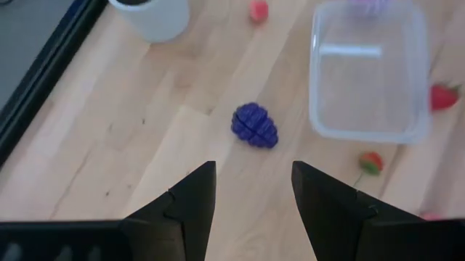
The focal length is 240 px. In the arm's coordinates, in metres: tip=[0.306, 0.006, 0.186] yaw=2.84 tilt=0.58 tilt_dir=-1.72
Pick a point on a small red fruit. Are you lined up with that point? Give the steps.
Small red fruit: at (445, 93)
Spot straight below the gripper: (258, 181)
Offset right in the picture ≈ 0.216 m
Offset up in the picture ≈ 0.096 m
Picture right, in the arm's axes = (cos(yaw), sin(yaw)) = (cos(2.84), sin(2.84)) = (-0.955, 0.297)
Picture up, in the arm's axes = (-sin(yaw), cos(yaw)) = (-0.297, -0.955)
Move = offset right · picture right + offset up · picture up = 0.216 · (-0.955, 0.297) + 0.096 · (-0.297, -0.955) = (-0.235, -0.028) m
New position = tip + move = (0.306, 0.006) + (-0.235, -0.028) = (0.071, -0.022) m
Length of the move = √((-0.235)² + (-0.028)²) = 0.237 m
Lined up (within 0.02 m)? 0.237 ≥ 0.02, so no
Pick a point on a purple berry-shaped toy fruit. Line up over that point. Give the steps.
Purple berry-shaped toy fruit: at (252, 126)
Spot straight below the gripper: (258, 181)
Offset right in the picture ≈ -0.005 m
Offset up in the picture ≈ 0.061 m
Picture right, in the arm's axes = (cos(yaw), sin(yaw)) = (cos(2.84), sin(2.84)) = (-0.955, 0.297)
Picture up, in the arm's axes = (-sin(yaw), cos(yaw)) = (-0.297, -0.955)
Move = offset right · picture right + offset up · picture up = -0.005 · (-0.955, 0.297) + 0.061 · (-0.297, -0.955) = (-0.013, -0.060) m
New position = tip + move = (0.306, 0.006) + (-0.013, -0.060) = (0.293, -0.054) m
Length of the move = √((-0.013)² + (-0.060)²) = 0.061 m
Lined up to begin with (within 0.02 m)? 0.061 ≥ 0.02, so no
